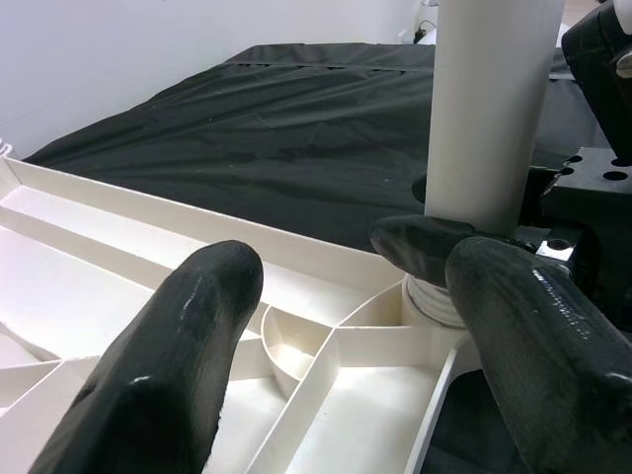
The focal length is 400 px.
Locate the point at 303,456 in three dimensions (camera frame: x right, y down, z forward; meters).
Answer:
(-0.006, 0.078, 0.139)

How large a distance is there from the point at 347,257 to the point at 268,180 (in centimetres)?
13.8

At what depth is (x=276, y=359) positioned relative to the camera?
0.17 meters

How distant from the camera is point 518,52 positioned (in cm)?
11.1

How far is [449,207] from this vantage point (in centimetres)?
14.3

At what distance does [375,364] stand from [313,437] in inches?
1.45

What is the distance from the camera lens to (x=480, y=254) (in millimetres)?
86

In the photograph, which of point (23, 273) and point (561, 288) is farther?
point (23, 273)

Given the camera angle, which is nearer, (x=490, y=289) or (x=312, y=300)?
(x=490, y=289)

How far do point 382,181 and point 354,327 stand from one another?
0.15 m

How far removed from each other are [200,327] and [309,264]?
145 millimetres

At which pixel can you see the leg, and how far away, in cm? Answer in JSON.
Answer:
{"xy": [489, 110], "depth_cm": 12.2}

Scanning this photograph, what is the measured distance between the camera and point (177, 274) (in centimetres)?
7.9

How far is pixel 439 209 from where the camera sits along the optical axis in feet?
0.48

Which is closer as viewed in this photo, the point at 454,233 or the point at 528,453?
the point at 528,453

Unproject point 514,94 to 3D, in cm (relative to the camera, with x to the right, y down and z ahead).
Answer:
(5.8, -4.1, 12.0)

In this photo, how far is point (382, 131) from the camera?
33.9 centimetres

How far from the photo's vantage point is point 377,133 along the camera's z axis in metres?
0.34
